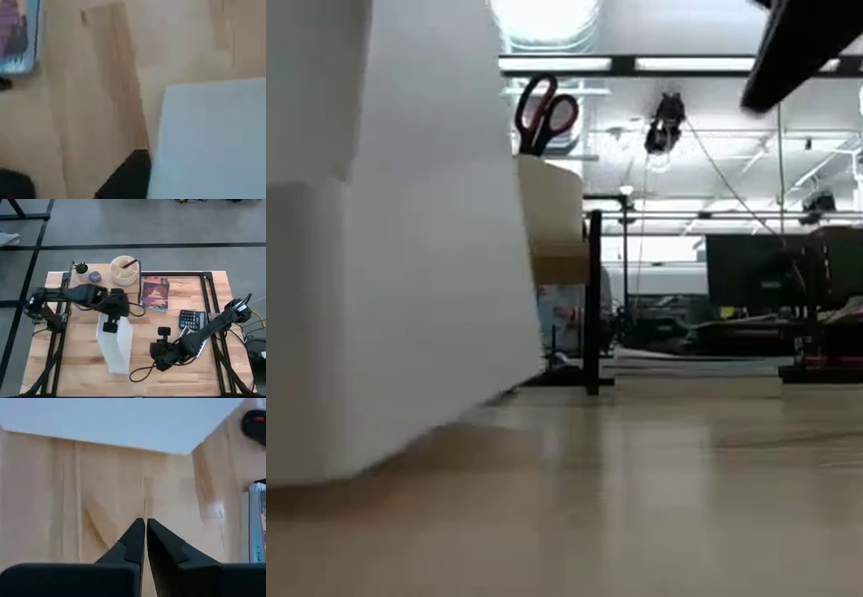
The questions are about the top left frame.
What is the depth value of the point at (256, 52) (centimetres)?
Approximately 34.6 centimetres

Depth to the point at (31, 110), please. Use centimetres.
Approximately 38.3 centimetres

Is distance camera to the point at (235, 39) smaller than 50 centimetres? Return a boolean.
True

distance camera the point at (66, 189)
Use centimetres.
Approximately 37.2 centimetres

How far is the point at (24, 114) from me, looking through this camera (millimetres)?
Approximately 384 millimetres

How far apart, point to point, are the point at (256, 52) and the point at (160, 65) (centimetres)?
Approximately 9.0 centimetres

